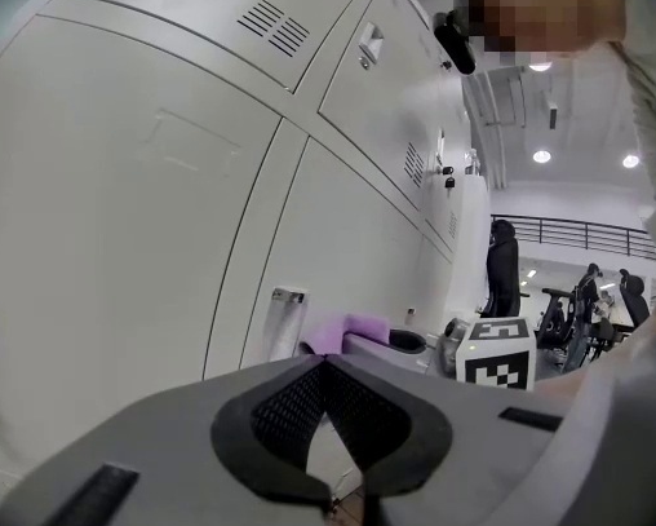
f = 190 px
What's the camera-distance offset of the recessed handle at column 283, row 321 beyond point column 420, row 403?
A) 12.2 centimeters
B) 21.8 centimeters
A) 12.2 centimeters
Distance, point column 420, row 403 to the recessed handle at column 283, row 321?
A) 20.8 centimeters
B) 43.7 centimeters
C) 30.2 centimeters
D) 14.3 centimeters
D) 14.3 centimeters
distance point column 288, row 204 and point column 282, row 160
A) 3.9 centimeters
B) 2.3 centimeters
A) 3.9 centimeters
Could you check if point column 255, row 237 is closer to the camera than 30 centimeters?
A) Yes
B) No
A) Yes
